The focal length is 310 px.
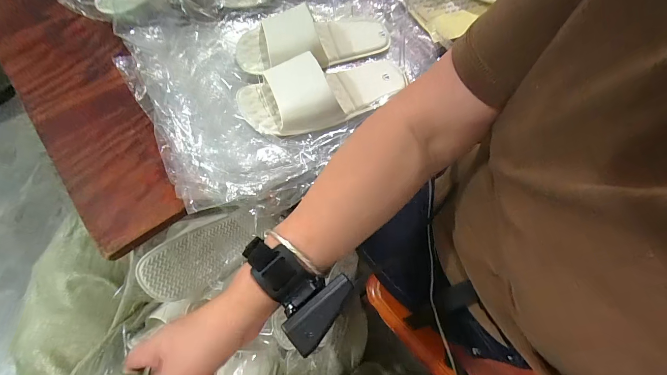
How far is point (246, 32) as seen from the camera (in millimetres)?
453

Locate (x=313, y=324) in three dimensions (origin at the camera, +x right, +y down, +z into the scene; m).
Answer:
(-0.017, 0.114, 0.255)

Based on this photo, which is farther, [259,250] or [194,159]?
[194,159]

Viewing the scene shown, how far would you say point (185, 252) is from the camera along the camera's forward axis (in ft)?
1.755

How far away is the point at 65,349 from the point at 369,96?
644 mm

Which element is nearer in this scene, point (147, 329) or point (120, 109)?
point (120, 109)

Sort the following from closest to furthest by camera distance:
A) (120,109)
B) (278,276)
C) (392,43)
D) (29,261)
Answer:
(278,276)
(120,109)
(392,43)
(29,261)

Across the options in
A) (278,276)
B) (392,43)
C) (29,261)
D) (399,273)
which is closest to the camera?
(278,276)

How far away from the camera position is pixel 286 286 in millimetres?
256

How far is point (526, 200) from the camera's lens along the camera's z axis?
0.706 feet

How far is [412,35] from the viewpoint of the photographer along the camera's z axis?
0.501 metres

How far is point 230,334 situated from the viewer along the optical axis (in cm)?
24.4

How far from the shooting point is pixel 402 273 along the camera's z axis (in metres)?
0.527

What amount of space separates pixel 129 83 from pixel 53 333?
45.3 centimetres

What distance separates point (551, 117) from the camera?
19.5 cm

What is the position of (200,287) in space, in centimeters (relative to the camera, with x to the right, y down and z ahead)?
(-23.4, 17.7, 54.2)

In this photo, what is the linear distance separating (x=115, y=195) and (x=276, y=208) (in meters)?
0.180

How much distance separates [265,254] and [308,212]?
5.0 centimetres

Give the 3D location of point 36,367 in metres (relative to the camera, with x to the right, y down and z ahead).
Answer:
(-0.487, 0.295, 0.506)

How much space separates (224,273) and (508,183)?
1.493ft

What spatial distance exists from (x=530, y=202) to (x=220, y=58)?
1.331ft

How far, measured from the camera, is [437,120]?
0.258m

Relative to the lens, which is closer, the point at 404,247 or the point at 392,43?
the point at 392,43
